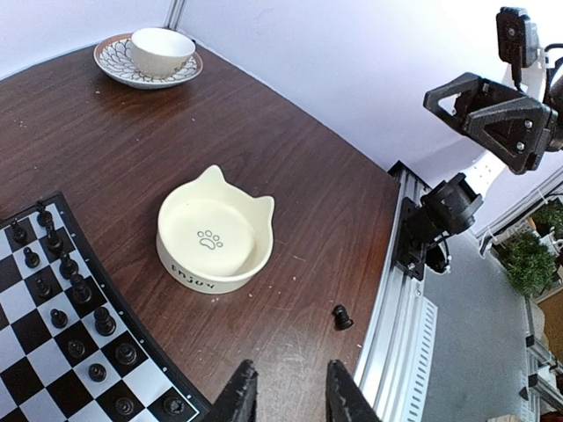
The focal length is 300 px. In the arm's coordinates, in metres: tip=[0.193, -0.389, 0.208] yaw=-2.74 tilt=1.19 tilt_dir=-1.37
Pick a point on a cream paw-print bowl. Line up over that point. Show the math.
Cream paw-print bowl: pixel (215, 233)
Where the gripper would land: (201, 403)
Offset right in the picture ≈ -0.012 m (measured in the arm's xy plane; from this camera angle, the point appears right of the landing spot)
Offset up in the picture ≈ 0.184 m
Picture right, in the arm's axes = (cos(yaw), sin(yaw)) = (cos(-2.74), sin(-2.74)) = (-0.920, -0.391)
Picture up, in the arm's axes = (-sin(yaw), cos(yaw)) = (0.391, -0.920)
Move = offset right * picture right + offset up * picture up = -0.012 * (-0.920, -0.391) + 0.184 * (0.391, -0.920) = (0.083, -0.165) m
Goal = tip + move = (0.193, -0.389) + (0.083, -0.165) = (0.276, -0.554) m
Length of the move = sqrt(0.083^2 + (-0.165)^2) = 0.185 m
Lined up before moving (within 0.02 m)? 0.185 >= 0.02, so no
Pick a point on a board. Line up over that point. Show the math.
Board: pixel (71, 397)
Where the gripper would land: (201, 403)
Offset right in the picture ≈ -0.111 m
Offset up in the picture ≈ -0.023 m (measured in the arm's xy plane; from this camera angle, the point appears above the landing spot)
Picture right, in the arm's axes = (cos(yaw), sin(yaw)) = (cos(-2.74), sin(-2.74)) = (-0.920, -0.391)
Picture up, in the arm's axes = (-sin(yaw), cos(yaw)) = (0.391, -0.920)
Move = offset right * picture right + offset up * picture up = -0.111 * (-0.920, -0.391) + (-0.023) * (0.391, -0.920) = (0.093, 0.065) m
Goal = tip + move = (0.193, -0.389) + (0.093, 0.065) = (0.286, -0.324) m
Length of the move = sqrt(0.093^2 + 0.065^2) = 0.113 m
Lined up before moving (within 0.02 m)? 0.113 >= 0.02, so no
